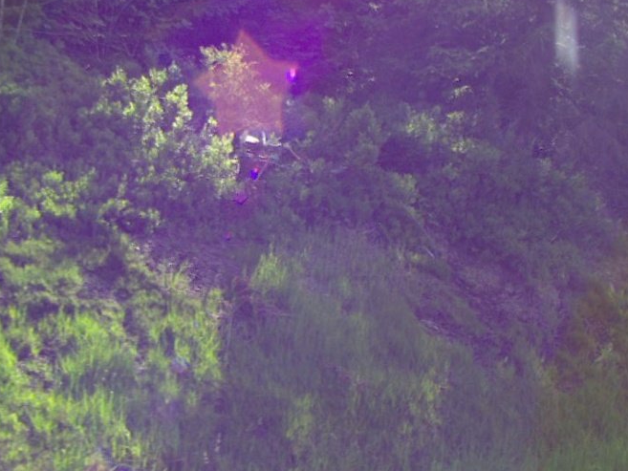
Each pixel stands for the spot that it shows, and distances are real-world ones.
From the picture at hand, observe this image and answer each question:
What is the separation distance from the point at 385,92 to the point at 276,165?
661 cm

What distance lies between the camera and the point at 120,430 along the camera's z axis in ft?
23.7

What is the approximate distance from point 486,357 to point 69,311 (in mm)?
4803

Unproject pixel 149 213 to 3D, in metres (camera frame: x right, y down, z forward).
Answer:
(-1.72, -0.22, 9.65)

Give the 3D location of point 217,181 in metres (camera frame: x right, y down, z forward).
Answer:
(-1.08, -0.56, 10.28)

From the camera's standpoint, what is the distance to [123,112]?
33.2 feet

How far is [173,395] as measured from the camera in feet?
25.7

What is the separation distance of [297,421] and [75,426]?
2.04 m

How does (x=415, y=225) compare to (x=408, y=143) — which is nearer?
(x=415, y=225)

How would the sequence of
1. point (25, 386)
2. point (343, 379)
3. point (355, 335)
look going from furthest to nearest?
point (355, 335), point (343, 379), point (25, 386)

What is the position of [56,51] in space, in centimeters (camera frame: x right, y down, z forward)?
(-341, -234, 1222)

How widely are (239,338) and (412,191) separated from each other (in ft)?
15.9

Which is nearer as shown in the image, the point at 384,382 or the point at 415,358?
the point at 384,382

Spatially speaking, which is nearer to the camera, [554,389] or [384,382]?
[384,382]

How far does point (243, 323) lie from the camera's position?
9.03 metres

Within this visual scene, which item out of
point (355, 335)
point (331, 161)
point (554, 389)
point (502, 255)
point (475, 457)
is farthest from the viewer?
point (502, 255)

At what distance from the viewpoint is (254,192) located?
10.4 metres

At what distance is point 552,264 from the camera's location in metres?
12.8

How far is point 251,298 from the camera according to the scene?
9243mm

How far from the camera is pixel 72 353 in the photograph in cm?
777

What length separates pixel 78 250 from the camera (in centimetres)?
885

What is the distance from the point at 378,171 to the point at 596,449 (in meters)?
5.25

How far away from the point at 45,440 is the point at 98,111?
4.24 metres
